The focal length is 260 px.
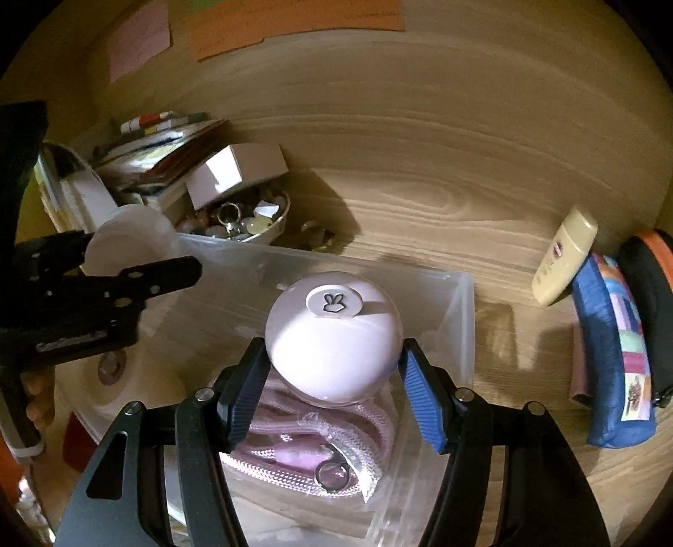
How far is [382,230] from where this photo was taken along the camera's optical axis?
0.265m

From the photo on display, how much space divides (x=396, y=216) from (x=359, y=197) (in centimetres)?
4.0

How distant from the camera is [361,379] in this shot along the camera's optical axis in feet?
0.301

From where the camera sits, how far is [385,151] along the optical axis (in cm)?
20.4

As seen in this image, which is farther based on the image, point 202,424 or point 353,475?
point 353,475

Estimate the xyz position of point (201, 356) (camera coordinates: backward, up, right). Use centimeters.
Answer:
(-19.2, -6.4, -11.0)

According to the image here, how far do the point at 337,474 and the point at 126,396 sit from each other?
0.126 metres

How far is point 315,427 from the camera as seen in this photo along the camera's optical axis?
0.424 feet

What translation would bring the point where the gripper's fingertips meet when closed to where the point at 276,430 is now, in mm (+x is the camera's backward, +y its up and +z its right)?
(-3, -51, -34)

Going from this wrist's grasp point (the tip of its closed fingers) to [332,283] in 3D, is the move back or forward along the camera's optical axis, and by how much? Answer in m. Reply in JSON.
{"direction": "back", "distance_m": 0.019}

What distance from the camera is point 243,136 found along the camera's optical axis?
23.1 cm

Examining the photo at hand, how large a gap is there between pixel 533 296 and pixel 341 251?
21.0cm

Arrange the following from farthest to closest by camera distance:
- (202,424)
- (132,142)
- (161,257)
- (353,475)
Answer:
(132,142), (161,257), (353,475), (202,424)

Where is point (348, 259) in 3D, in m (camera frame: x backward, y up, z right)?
(-0.150, 0.012, 0.009)

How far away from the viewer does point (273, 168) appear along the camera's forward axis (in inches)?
8.71

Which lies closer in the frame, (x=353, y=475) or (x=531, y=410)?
(x=531, y=410)

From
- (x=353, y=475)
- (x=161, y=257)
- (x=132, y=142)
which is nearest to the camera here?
(x=353, y=475)

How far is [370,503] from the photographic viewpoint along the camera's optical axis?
10.5 cm

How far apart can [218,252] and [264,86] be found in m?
0.160

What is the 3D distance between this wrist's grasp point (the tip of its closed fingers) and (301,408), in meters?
0.045

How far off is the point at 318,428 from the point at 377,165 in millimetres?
212

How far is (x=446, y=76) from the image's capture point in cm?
13.8

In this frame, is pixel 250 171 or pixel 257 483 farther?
pixel 250 171

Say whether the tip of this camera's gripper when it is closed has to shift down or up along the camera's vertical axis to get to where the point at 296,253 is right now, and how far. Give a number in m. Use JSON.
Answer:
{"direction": "up", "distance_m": 0.052}

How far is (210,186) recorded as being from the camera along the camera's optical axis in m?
0.197

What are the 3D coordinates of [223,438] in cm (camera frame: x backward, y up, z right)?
(-5.9, -4.5, -3.1)

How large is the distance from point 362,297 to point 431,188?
6.34 inches
